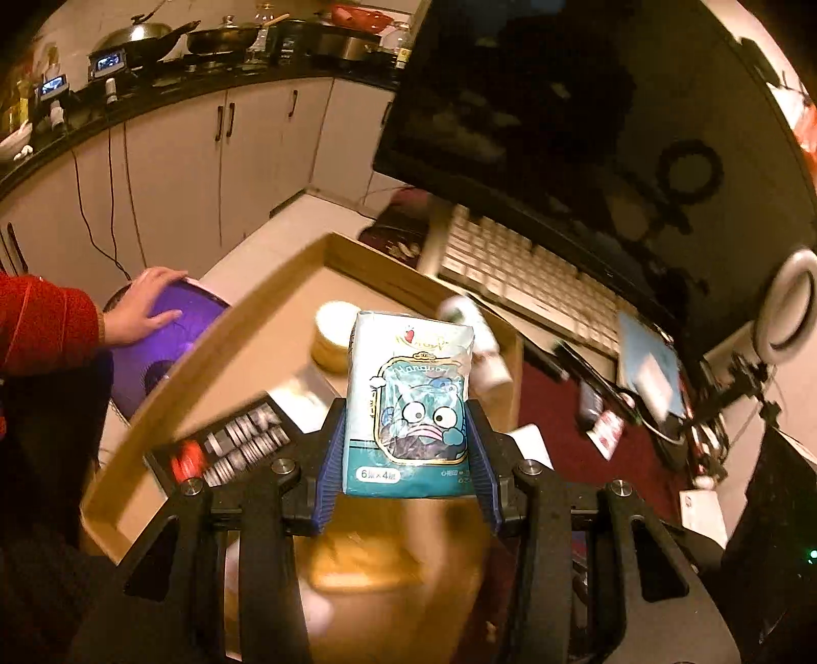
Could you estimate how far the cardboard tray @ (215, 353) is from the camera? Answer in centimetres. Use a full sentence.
The distance from the camera to the cardboard tray @ (215, 353) is 17.9 centimetres.
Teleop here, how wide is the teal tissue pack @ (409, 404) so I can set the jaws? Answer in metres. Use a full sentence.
To grasp the teal tissue pack @ (409, 404), the gripper must open about 0.044 metres.
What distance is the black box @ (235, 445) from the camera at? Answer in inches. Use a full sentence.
From where the picture was taken, the black box @ (235, 445) is about 5.4 inches away.
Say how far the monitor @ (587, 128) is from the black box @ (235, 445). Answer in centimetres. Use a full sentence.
In the real scene, the monitor @ (587, 128) and the black box @ (235, 445) are separated by 42.3 centimetres, point to point.
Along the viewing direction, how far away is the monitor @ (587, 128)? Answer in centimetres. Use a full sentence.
The camera is separated from the monitor @ (587, 128) by 25.0 centimetres.
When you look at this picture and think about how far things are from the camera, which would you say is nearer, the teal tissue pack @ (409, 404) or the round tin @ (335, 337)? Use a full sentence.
Out of the teal tissue pack @ (409, 404) and the round tin @ (335, 337), closest to the camera is the teal tissue pack.
